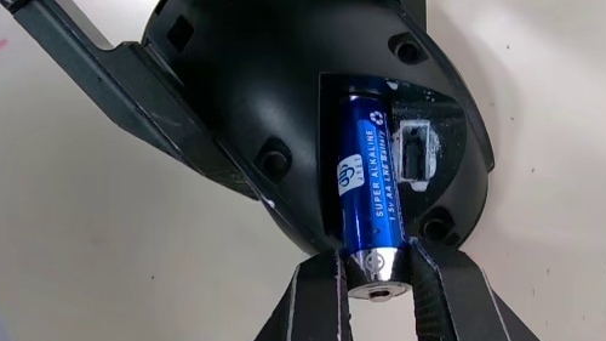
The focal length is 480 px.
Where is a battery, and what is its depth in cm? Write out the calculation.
Location: (373, 232)
Opposite edges: (360, 95), (379, 299)
Span in pixels = √((379 − 360)² + (299 − 95)²) = 205 px
Actual span ≈ 4.6 cm
Depth = focal length × actual span ÷ span in pixels = 480 × 4.6 ÷ 205 = 10.8 cm
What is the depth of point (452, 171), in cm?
11.0
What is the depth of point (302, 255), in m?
0.133
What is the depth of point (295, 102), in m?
0.107
